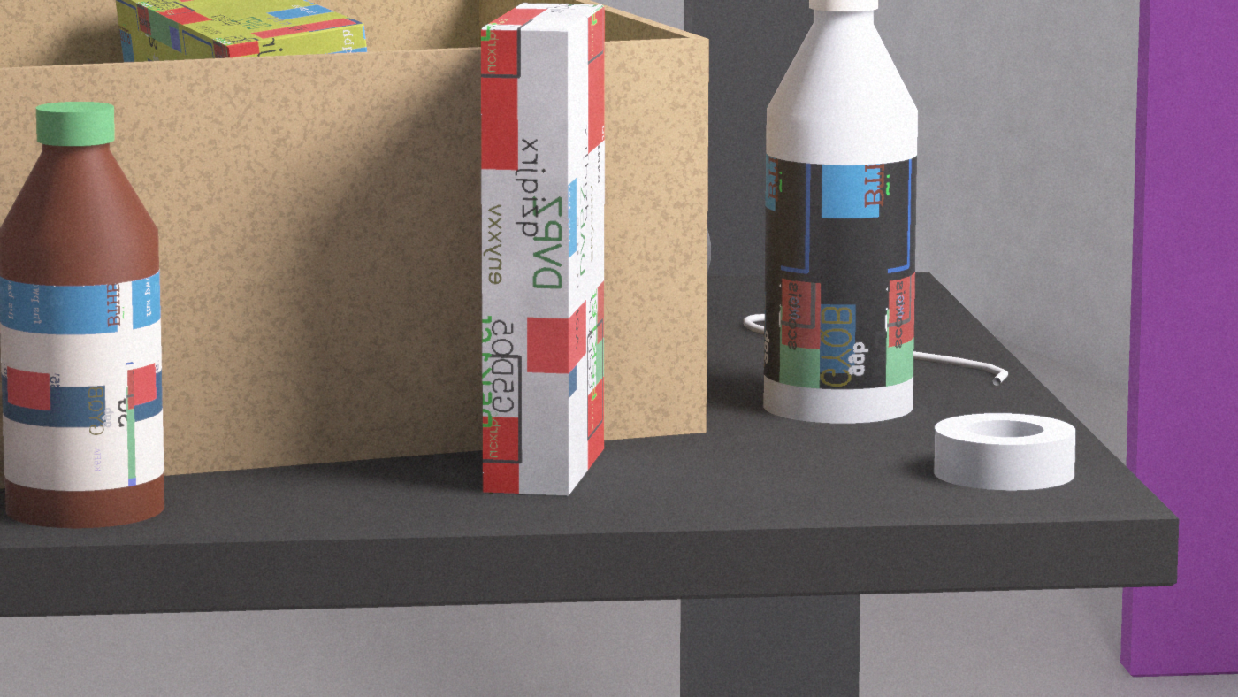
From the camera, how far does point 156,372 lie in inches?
60.36

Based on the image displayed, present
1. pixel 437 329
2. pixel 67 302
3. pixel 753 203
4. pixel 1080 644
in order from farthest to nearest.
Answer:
1. pixel 1080 644
2. pixel 753 203
3. pixel 437 329
4. pixel 67 302

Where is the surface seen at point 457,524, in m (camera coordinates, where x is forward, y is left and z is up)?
(1.529, 0.063, -0.069)

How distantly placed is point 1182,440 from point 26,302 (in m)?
2.960

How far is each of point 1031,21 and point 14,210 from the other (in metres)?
4.667

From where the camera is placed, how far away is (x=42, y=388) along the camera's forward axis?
4.962ft

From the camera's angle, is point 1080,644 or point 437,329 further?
point 1080,644

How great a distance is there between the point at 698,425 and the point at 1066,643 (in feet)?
9.513

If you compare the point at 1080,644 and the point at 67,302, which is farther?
the point at 1080,644

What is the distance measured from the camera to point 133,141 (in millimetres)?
1576

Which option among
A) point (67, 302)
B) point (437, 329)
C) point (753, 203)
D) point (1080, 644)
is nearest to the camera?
point (67, 302)

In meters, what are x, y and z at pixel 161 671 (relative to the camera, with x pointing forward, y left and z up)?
(4.407, 0.514, -0.363)

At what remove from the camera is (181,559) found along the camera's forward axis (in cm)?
150.8

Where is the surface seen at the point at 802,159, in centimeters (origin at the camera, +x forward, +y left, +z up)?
(168.8, -7.9, 8.1)

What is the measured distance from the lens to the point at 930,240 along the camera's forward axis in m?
6.469

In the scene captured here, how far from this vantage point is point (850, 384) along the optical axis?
170.2 cm

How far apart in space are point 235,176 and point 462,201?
0.098 m

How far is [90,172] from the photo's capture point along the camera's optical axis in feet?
4.954

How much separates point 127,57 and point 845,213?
1.212ft

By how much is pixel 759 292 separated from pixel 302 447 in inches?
17.01

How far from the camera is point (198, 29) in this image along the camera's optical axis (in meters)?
1.699

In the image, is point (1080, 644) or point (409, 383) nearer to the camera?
point (409, 383)

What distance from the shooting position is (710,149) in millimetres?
3235
